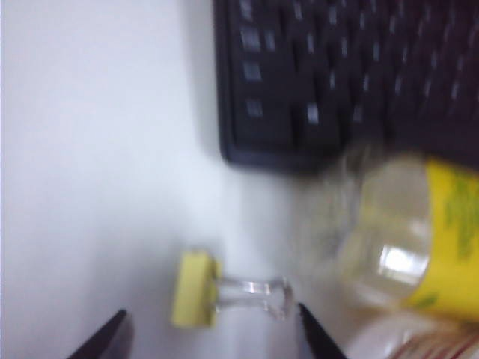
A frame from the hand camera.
Determine the left-right offset of the black keyboard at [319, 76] from the fingertips. Round it. Spell it out.
four centimetres to the right
Report the distance the black keyboard lies ahead of the fingertips along the gripper's heading. Round it. Spell it out.
ten centimetres
